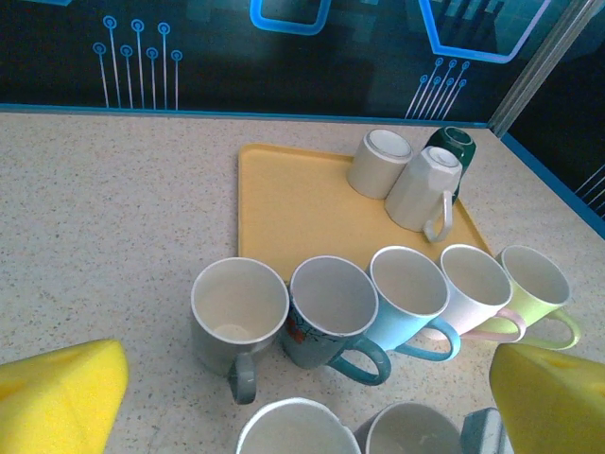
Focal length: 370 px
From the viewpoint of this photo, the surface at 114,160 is 515 mm away.
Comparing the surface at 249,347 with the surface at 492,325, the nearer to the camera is the surface at 249,347.
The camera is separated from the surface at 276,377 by 365 mm.
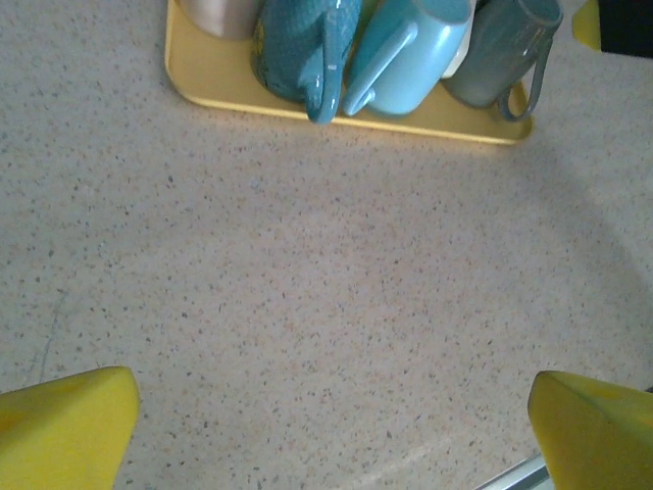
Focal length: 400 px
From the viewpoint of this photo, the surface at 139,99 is 315 mm away.
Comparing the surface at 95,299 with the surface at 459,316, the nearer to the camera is the surface at 95,299.
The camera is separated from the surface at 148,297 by 275 mm.
